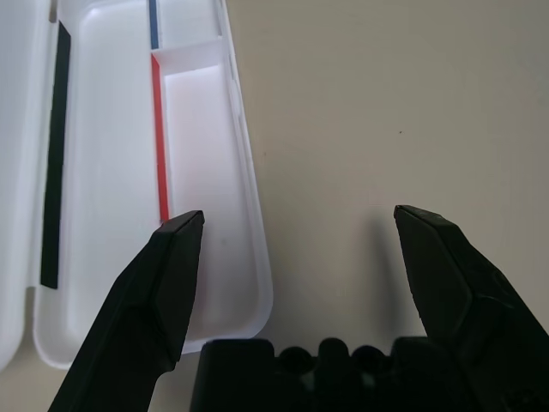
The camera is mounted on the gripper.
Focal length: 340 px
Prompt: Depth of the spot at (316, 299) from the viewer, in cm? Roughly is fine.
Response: 13 cm

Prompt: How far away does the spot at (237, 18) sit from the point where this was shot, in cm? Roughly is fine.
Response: 18 cm

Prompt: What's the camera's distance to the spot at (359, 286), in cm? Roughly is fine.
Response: 13 cm

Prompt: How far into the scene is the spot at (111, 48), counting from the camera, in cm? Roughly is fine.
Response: 18 cm

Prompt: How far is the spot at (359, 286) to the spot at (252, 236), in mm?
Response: 47 mm

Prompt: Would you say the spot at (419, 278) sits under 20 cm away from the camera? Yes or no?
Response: yes

